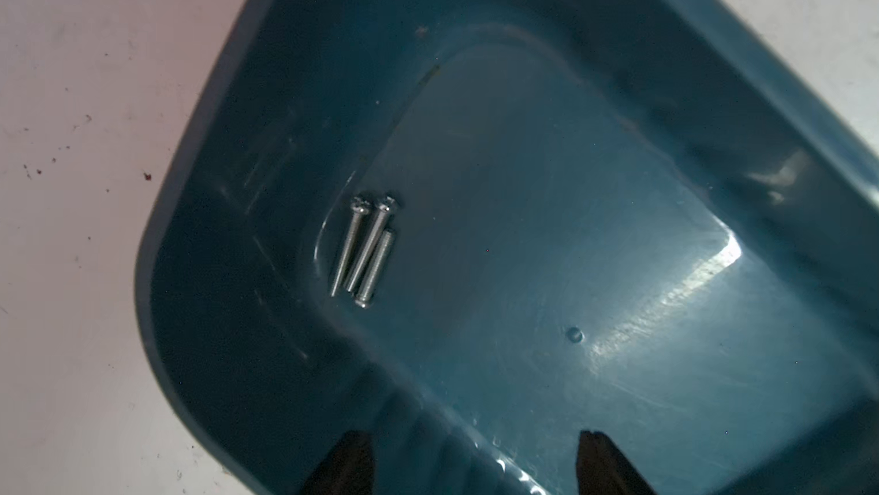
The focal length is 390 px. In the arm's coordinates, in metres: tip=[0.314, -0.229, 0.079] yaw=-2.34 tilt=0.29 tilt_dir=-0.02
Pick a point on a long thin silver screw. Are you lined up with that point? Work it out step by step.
Long thin silver screw: pixel (360, 207)
Where the gripper would land: (502, 324)
Gap right in the picture ≈ -0.054 m
Gap up in the picture ≈ 0.044 m
Picture right, in the arm's axes = (cos(yaw), sin(yaw)) = (cos(-2.34), sin(-2.34)) = (-0.696, -0.718)
Picture up, in the arm's axes = (-sin(yaw), cos(yaw)) = (0.718, -0.696)
Move = gap right * picture right + gap up * picture up = -0.054 * (-0.696, -0.718) + 0.044 * (0.718, -0.696) = (0.069, 0.008) m
New position = tip + move = (0.314, -0.229) + (0.069, 0.008) = (0.383, -0.221) m
Distance to move = sqrt(0.069^2 + 0.008^2) = 0.069 m
Lined up (within 0.02 m)? 0.069 >= 0.02, so no
